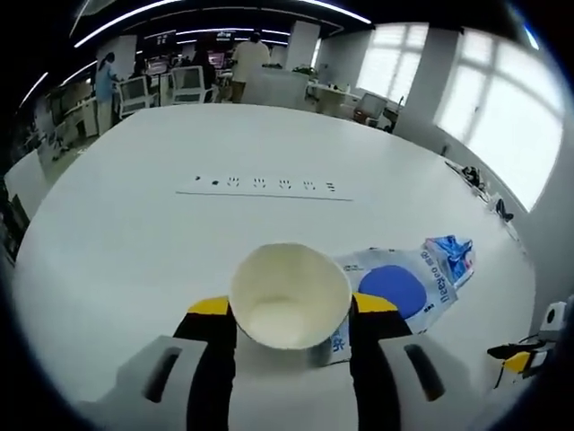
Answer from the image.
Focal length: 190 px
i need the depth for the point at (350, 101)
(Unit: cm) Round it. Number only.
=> 265
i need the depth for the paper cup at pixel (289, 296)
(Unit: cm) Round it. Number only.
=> 11
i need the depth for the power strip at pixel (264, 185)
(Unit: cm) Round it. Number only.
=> 30
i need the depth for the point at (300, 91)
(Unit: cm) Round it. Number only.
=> 117
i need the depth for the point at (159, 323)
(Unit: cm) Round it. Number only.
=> 12
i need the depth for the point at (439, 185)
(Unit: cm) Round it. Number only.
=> 52
